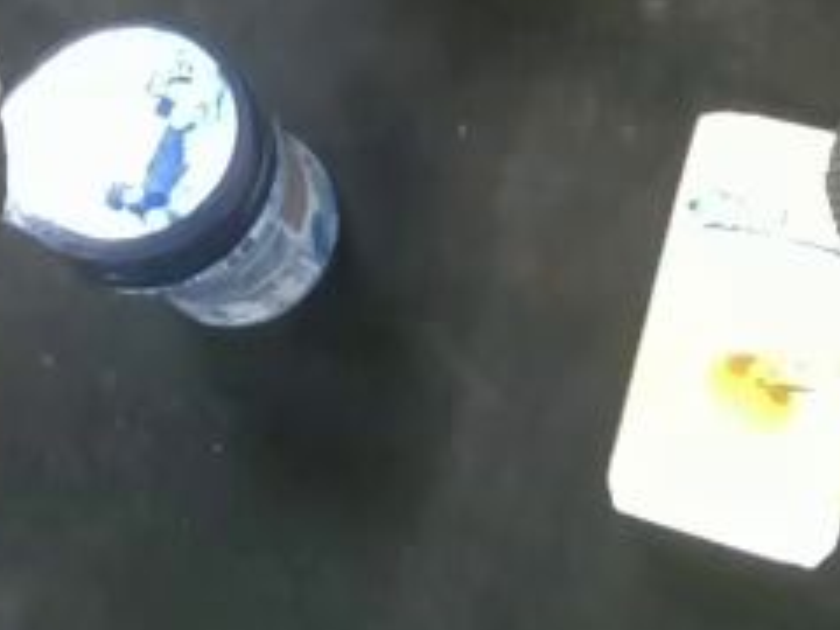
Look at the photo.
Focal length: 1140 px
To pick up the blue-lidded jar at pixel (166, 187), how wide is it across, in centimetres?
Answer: 4.5
